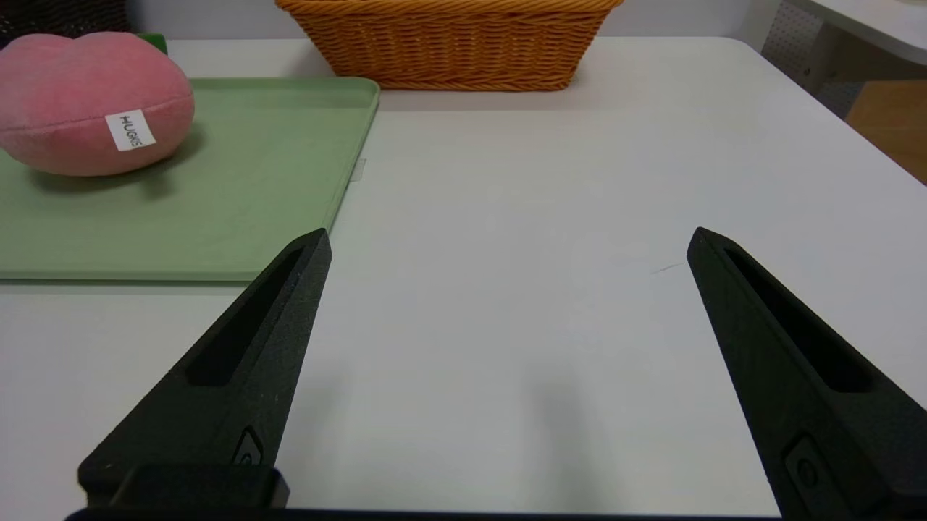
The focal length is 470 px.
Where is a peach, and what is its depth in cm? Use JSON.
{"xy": [90, 101], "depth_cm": 28.5}
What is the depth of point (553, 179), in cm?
33.5
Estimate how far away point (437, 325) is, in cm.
23.9
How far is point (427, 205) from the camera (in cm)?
31.4
